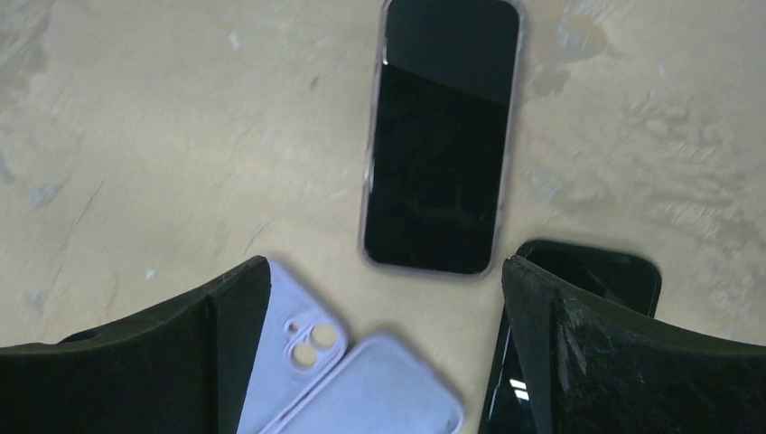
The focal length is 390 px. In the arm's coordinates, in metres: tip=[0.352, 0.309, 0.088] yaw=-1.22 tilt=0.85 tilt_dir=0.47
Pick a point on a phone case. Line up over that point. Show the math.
Phone case: at (381, 395)
Where the gripper would land: (403, 243)
Gap right in the picture: about -0.013 m
Gap up in the picture: about -0.092 m
Picture right, in the arm's axes = (cos(yaw), sin(yaw)) = (cos(-1.22), sin(-1.22)) = (0.344, -0.939)
Picture up, in the arm's axes = (-sin(yaw), cos(yaw)) = (0.939, 0.344)
Move = gap right * picture right + gap up * picture up = -0.013 * (0.344, -0.939) + (-0.092) * (0.939, 0.344) = (-0.091, -0.019) m
Goal = tip + move = (0.352, 0.309) + (-0.091, -0.019) = (0.261, 0.290) m
Distance to move = sqrt((-0.091)^2 + (-0.019)^2) = 0.093 m
Lined up to begin with (within 0.02 m)? 0.093 >= 0.02, so no
